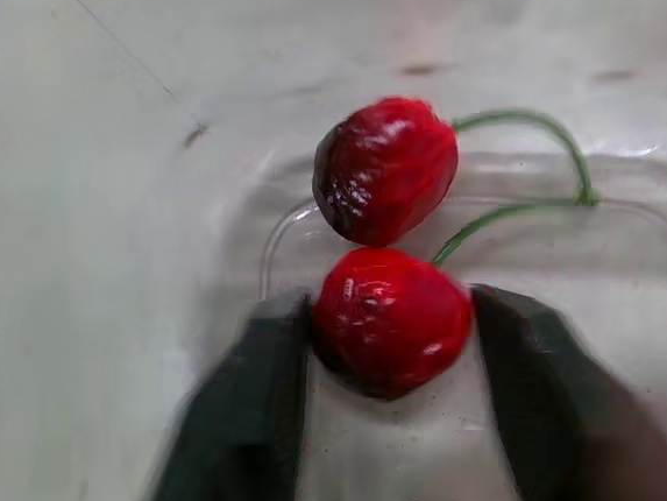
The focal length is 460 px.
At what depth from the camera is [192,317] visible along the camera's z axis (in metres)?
0.11

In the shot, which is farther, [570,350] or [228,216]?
[228,216]

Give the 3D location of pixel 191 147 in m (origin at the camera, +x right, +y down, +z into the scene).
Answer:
(-0.035, -0.026, 0.115)

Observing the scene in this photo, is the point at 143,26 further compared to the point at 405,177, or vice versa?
the point at 143,26

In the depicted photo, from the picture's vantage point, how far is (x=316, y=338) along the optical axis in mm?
91

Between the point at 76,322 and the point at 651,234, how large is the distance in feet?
0.45

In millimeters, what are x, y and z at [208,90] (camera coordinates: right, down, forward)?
(-31, -40, 117)

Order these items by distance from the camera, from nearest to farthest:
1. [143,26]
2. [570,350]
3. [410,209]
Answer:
[570,350], [410,209], [143,26]

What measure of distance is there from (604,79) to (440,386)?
0.08 metres

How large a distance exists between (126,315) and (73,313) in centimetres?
1.3

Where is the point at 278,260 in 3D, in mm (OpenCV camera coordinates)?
(-13, 2, 113)

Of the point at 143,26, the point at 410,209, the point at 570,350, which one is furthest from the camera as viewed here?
the point at 143,26

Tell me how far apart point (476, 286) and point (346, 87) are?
0.06 metres

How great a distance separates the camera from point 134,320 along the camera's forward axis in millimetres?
110

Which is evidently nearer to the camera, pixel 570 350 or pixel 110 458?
pixel 570 350

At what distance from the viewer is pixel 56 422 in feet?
0.35

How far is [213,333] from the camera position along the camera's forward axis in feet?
0.36

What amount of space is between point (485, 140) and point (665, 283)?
0.05 meters

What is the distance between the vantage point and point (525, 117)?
0.356 feet

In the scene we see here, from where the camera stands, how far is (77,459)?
0.10m

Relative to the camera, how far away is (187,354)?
0.363 ft

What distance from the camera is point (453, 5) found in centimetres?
11.1
